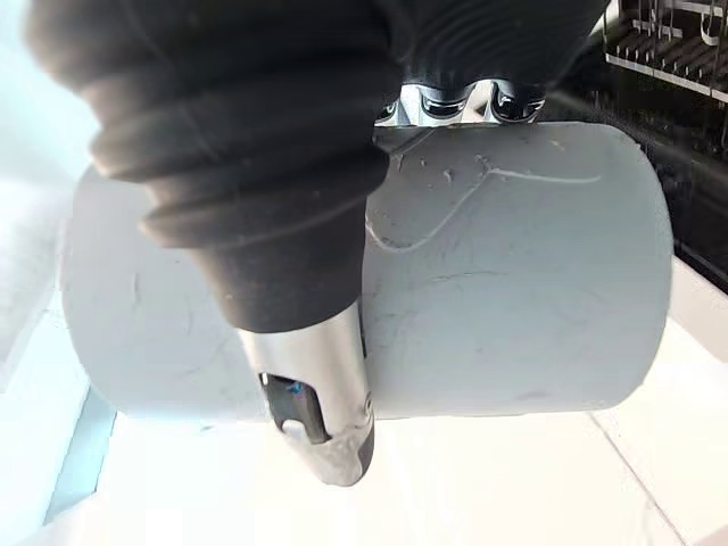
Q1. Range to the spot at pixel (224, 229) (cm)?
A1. 5.5

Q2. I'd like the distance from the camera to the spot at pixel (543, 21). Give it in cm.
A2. 6.5

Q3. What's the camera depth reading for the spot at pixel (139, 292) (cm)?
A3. 9.0

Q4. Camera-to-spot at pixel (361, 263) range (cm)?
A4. 6.9

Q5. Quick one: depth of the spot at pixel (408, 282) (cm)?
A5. 8.5

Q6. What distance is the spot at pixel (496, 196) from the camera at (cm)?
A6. 8.3

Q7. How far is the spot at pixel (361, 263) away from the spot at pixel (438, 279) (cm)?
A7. 2.4

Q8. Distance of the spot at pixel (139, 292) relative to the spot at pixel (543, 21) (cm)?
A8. 10.9

